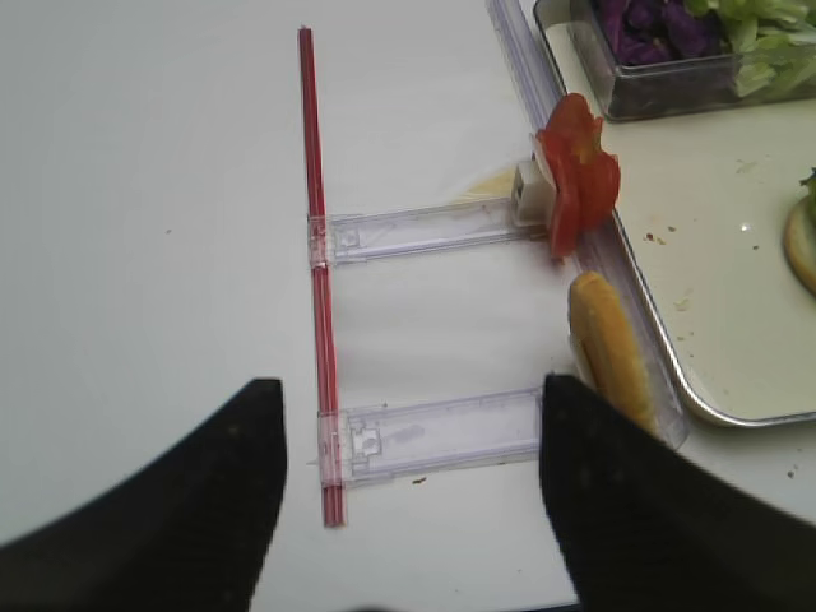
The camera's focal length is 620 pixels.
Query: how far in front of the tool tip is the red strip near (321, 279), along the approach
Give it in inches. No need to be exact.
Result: about 10 inches
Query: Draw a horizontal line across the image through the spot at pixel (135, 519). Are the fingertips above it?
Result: yes
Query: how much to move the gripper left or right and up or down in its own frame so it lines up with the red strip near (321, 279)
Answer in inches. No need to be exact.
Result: left: 2 inches; down: 3 inches
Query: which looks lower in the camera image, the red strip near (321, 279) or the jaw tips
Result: the jaw tips
